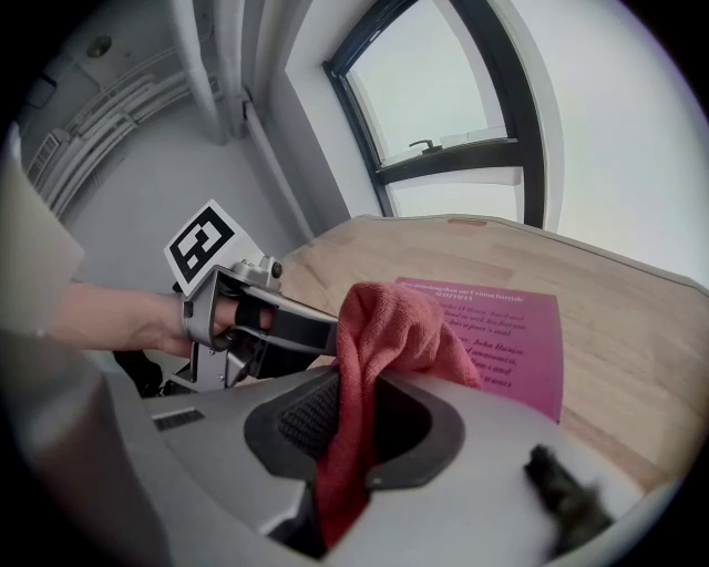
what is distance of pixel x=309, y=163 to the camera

107.9 centimeters

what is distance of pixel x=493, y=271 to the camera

22.6 centimeters

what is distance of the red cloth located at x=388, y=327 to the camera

9.6 centimeters

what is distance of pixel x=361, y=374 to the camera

8.8 centimeters

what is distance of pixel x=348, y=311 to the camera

10.2 centimeters

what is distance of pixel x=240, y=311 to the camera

11.6 centimeters

